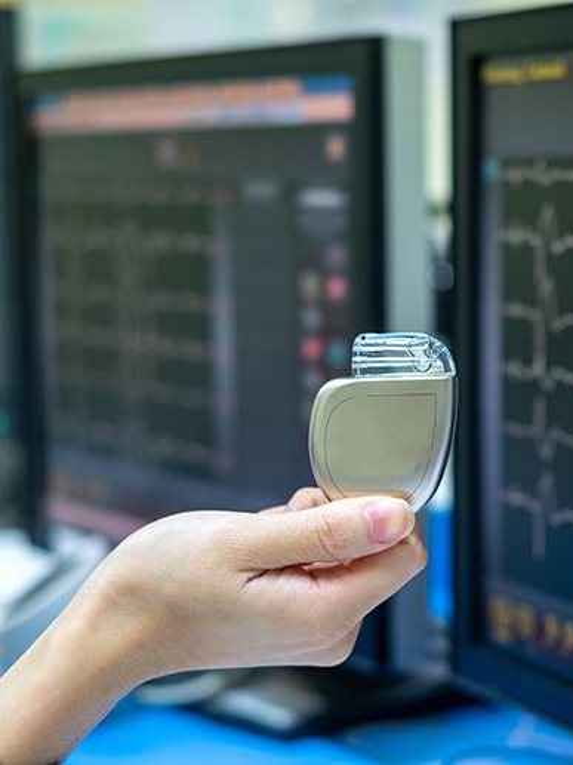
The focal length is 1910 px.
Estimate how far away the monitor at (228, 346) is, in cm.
103.8
